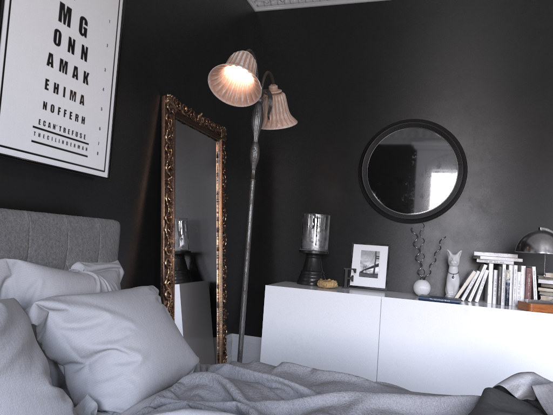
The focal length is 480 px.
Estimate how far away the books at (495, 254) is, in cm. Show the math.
Opposite edges: (473, 253), (518, 256)
True size ≈ 35.1 cm
Size in the image = √((518 − 473)² + (256 − 253)²) = 45 px
Distance = focal length × true size ÷ size in the image = 480 × 35.1 ÷ 45 = 374.4 cm
